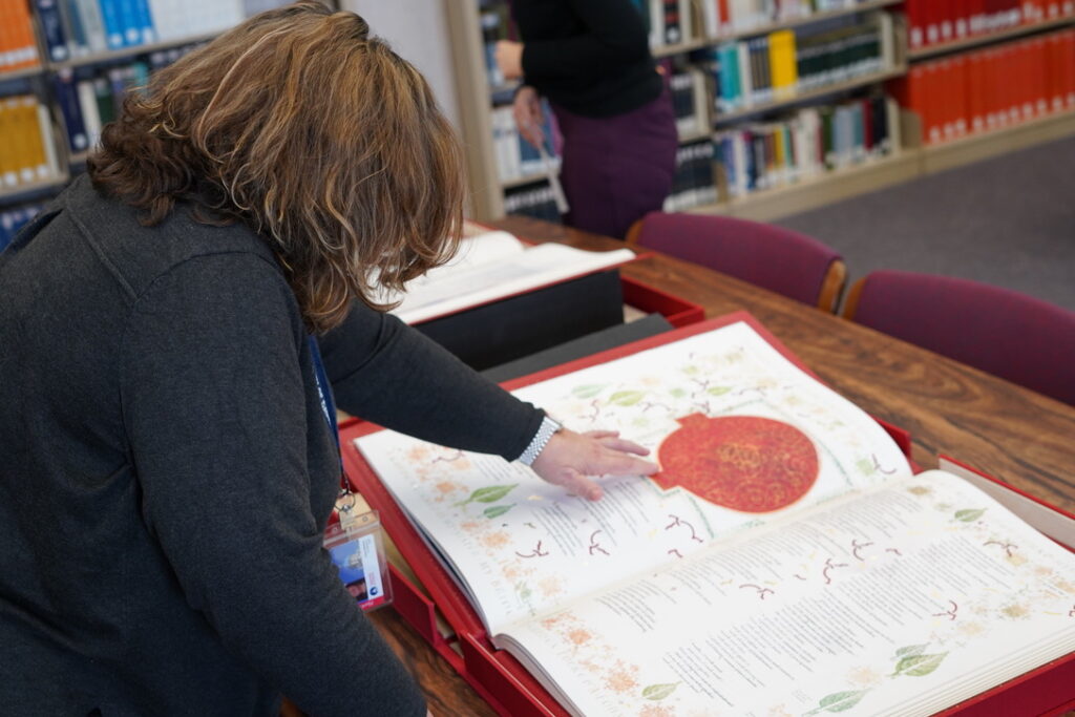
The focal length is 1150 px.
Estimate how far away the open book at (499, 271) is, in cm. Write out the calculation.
Endpoints: (393, 314), (624, 248)
Actual span ≈ 37.4 cm
Span in pixels = √((624 - 393)² + (314 - 248)²) = 240 px
Depth = focal length × actual span / span in pixels = 1150 × 37.4 / 240 = 179.2 cm
